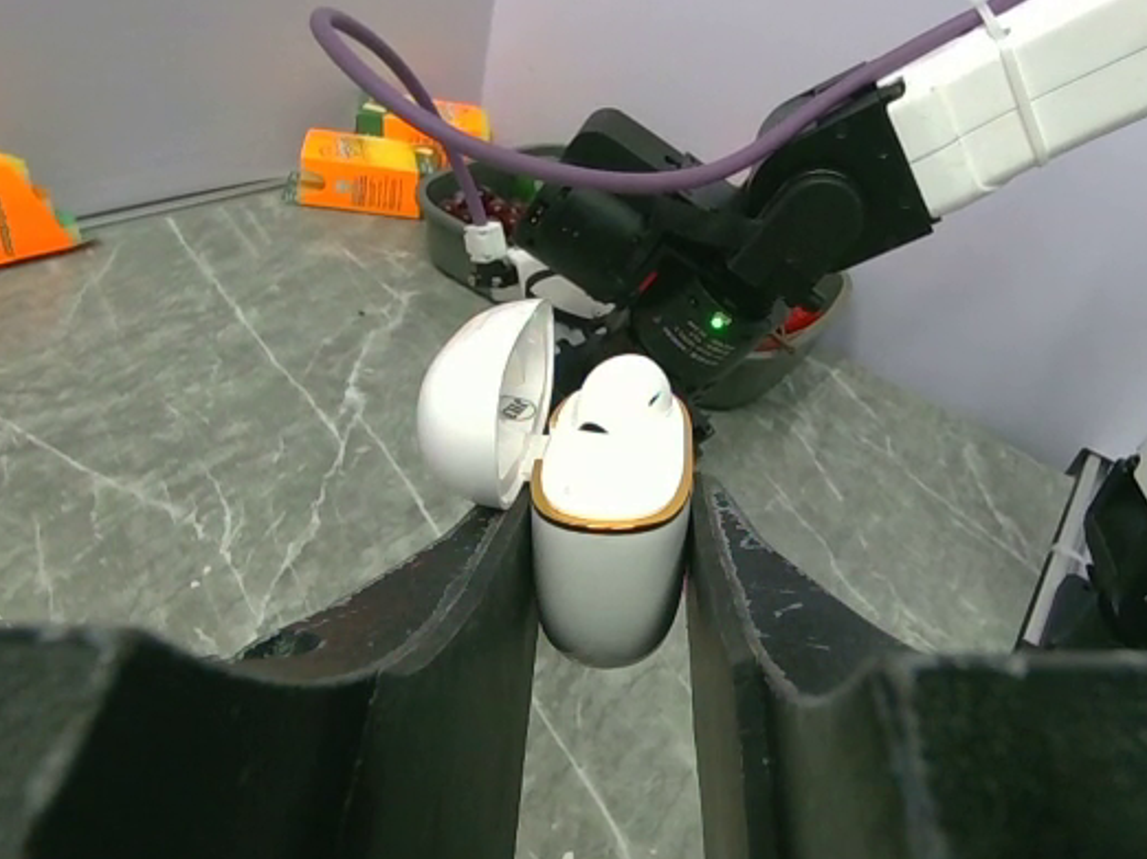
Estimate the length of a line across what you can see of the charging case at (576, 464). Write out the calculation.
Actual size ≈ 5.2 cm
Endpoints: (473, 318), (675, 603)
Size in the image = √((675 − 473)² + (603 − 318)²) = 349 px
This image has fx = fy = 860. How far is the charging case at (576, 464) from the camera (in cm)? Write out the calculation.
Depth = focal length × actual size ÷ size in the image = 860 × 5.2 ÷ 349 = 12.8 cm
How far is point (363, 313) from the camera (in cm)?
65.4
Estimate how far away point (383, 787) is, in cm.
5.9
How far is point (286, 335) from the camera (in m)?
0.608
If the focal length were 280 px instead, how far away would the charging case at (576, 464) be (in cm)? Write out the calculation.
Depth = focal length × actual size ÷ size in the image = 280 × 5.2 ÷ 349 = 4.2 cm
